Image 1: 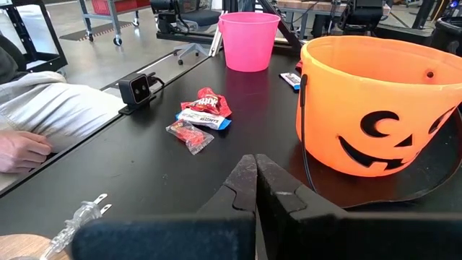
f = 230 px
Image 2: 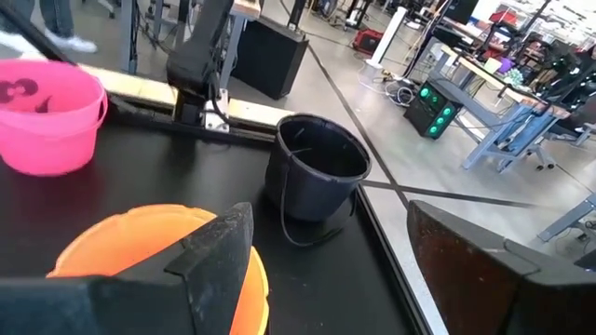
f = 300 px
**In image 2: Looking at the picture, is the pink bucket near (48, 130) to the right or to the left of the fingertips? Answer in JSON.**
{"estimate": "left"}

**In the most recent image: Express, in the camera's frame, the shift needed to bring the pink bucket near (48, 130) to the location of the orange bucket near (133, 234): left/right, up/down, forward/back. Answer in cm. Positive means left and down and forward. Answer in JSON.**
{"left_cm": -15.5, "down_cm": 11.1, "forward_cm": -8.6}

